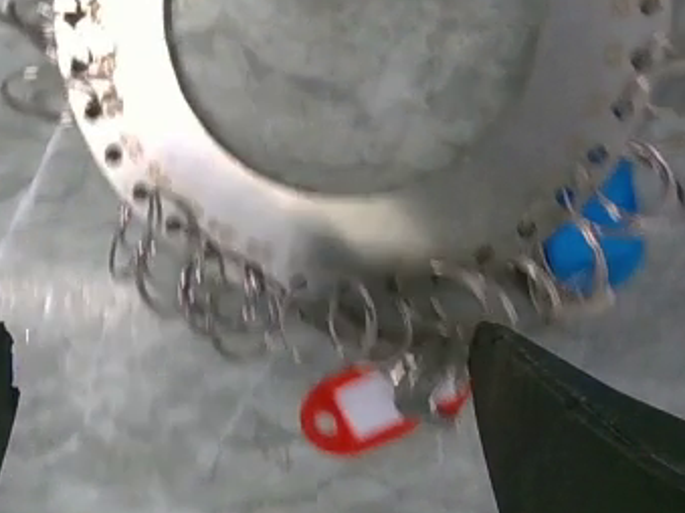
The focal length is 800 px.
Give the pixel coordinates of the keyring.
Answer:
(354, 271)

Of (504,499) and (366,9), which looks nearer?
(504,499)

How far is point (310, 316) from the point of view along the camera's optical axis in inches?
8.01

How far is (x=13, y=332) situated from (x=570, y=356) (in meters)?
0.145

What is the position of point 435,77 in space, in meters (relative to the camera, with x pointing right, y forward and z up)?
(0.022, 0.189, 0.042)

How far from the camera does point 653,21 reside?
186mm

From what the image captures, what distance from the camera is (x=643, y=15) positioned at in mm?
185

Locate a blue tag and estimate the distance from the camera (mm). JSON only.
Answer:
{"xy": [597, 229], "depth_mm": 193}

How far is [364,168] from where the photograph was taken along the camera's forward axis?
195mm

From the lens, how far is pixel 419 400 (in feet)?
0.684

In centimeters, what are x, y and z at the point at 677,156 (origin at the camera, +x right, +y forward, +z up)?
(7.8, 19.3, 2.4)

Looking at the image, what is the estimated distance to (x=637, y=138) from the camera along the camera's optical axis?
192 mm

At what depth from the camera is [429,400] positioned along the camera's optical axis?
0.683 feet

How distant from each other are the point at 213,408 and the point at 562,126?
4.45 inches

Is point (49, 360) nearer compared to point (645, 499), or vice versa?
point (645, 499)

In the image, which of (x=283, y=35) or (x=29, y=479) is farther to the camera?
(x=29, y=479)

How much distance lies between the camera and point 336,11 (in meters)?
0.186

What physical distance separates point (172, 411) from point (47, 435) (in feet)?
0.120

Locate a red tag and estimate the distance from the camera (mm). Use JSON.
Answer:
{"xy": [354, 411], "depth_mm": 209}

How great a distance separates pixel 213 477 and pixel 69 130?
3.94 inches
